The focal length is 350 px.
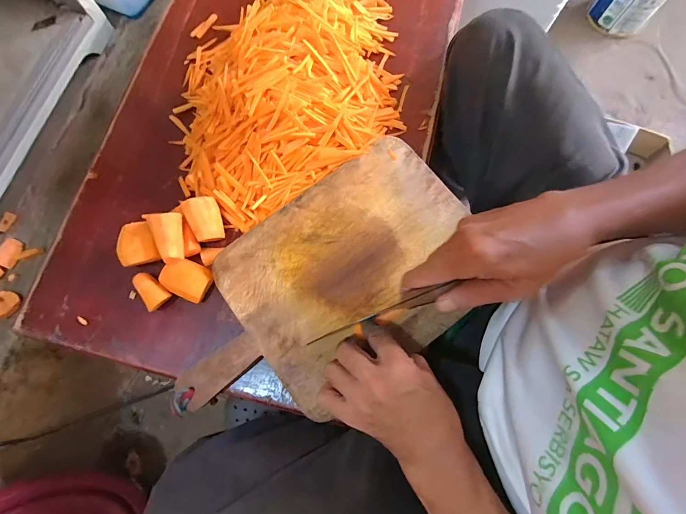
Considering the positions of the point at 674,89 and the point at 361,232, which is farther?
the point at 674,89

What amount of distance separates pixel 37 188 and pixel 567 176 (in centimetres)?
82.1

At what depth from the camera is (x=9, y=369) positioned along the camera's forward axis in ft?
1.74

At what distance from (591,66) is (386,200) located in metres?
1.03

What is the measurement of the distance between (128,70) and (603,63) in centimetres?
125.9

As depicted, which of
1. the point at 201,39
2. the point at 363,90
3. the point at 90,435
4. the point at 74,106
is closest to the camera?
the point at 363,90

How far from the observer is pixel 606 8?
3.289ft

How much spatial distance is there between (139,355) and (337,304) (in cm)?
24.7

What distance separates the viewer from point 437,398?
1.030 ft

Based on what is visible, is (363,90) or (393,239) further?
(363,90)

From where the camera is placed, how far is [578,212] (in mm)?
289

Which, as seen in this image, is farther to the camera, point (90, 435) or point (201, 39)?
point (90, 435)

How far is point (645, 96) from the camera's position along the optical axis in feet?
3.31

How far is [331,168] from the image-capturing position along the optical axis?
0.45 meters

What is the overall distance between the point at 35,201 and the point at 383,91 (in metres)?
0.61

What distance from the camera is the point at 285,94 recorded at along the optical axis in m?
0.40

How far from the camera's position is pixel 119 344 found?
1.390 ft

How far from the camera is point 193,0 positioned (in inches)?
21.31

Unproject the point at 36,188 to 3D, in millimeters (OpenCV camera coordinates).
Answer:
(-529, -119, 600)

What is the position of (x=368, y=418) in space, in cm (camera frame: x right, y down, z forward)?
(2.2, 14.1, 30.4)

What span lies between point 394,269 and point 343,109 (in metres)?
0.22

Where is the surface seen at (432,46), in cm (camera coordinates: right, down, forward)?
(13.8, -32.6, 53.5)

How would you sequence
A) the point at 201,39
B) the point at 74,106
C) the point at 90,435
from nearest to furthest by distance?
the point at 201,39, the point at 74,106, the point at 90,435
